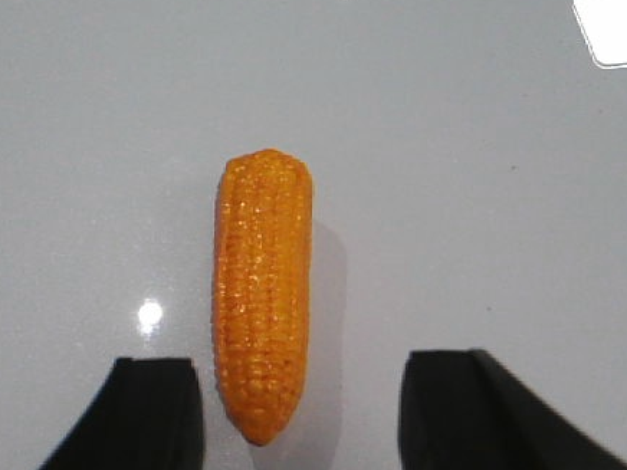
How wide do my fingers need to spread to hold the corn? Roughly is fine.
4 centimeters
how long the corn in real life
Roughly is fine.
13 centimeters
